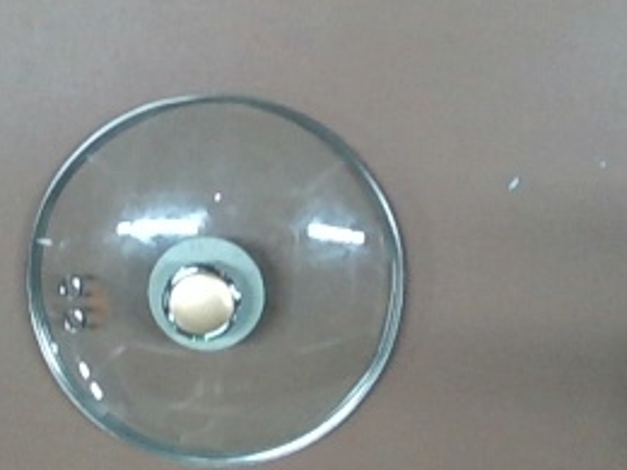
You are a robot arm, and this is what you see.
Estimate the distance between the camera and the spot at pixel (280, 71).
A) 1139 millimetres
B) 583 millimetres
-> B) 583 millimetres
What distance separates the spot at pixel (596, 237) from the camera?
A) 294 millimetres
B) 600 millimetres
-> B) 600 millimetres
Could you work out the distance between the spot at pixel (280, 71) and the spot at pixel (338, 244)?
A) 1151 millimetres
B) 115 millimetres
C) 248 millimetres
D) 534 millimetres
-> B) 115 millimetres
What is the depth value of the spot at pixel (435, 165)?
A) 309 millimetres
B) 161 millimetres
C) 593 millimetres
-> C) 593 millimetres
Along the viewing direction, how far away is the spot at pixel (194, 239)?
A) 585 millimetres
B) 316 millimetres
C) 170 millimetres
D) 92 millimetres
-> A) 585 millimetres
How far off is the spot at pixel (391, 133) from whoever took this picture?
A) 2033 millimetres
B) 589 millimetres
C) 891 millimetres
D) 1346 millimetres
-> B) 589 millimetres
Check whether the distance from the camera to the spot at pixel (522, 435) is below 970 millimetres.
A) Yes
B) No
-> A) Yes
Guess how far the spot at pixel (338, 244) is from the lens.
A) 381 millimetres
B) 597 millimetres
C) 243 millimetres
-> B) 597 millimetres
